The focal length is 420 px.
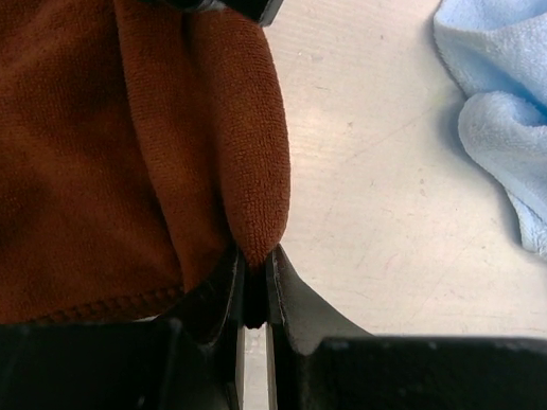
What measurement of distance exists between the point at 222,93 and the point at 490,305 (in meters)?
0.17

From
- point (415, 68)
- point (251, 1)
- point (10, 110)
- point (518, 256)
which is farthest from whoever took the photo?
point (518, 256)

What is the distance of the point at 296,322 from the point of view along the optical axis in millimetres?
79

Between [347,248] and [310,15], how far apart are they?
0.336 feet

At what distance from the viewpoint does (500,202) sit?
212 mm

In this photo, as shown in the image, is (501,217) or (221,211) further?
(501,217)

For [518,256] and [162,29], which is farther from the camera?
[518,256]

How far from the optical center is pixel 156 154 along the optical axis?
139 mm

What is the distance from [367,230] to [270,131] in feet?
0.26

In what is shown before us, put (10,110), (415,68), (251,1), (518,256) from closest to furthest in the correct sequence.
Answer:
1. (251,1)
2. (10,110)
3. (415,68)
4. (518,256)

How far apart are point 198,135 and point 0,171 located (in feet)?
0.21

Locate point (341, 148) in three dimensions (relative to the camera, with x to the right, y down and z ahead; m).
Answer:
(0.030, -0.025, 0.185)

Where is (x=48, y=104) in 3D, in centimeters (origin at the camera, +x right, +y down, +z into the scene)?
(-7.4, -3.3, 13.4)

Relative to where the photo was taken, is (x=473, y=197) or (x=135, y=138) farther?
(x=473, y=197)

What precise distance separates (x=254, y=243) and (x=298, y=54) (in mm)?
91

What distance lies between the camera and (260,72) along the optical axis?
13.2 centimetres

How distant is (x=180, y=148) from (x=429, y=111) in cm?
12.2

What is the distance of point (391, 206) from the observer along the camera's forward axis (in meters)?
0.19

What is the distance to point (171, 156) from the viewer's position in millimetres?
139

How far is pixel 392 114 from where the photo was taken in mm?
191

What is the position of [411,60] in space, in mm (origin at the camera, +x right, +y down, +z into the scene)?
(64, -66, 193)

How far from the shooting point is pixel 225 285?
0.10m

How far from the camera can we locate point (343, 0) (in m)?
0.18
